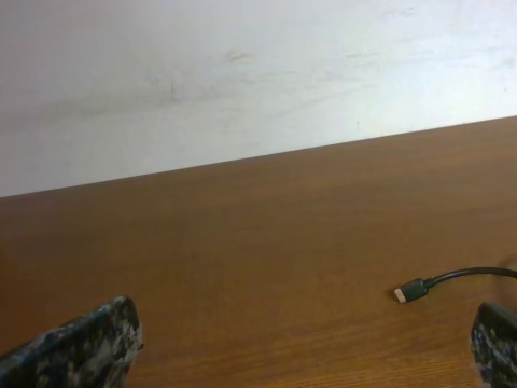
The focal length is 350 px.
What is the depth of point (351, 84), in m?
0.583
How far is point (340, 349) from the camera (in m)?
0.276
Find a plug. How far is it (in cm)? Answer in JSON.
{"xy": [413, 290], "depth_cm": 31.3}
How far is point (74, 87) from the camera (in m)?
0.548
